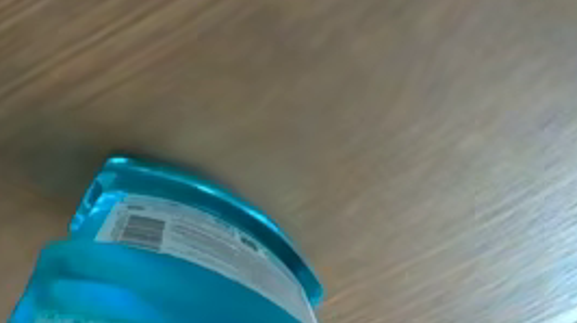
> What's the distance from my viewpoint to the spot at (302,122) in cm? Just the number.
23.6
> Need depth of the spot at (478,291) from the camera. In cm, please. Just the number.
24.9
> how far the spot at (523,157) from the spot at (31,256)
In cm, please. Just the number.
16.9
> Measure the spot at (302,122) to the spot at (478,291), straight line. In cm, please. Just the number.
8.4
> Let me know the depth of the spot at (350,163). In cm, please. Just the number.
24.0
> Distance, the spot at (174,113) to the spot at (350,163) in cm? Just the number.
6.1
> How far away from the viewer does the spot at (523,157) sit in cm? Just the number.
24.5
